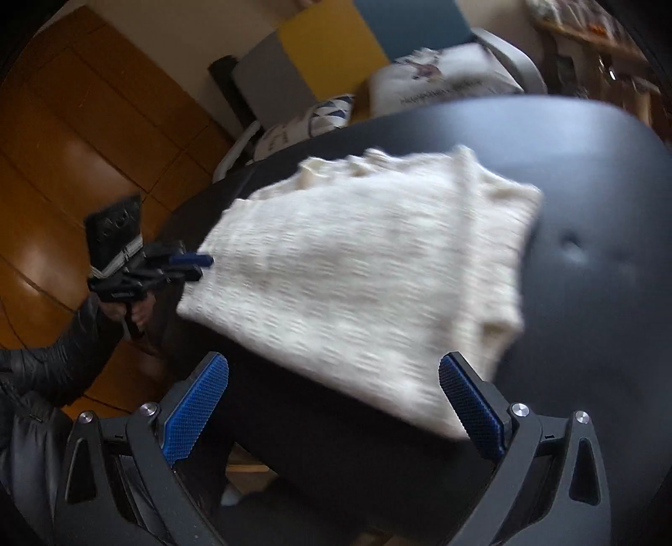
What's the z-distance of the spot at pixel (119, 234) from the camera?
About 0.249 meters.
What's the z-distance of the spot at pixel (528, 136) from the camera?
About 0.203 meters.
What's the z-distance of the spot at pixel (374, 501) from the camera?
About 0.142 meters.
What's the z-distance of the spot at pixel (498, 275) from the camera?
About 0.160 meters.
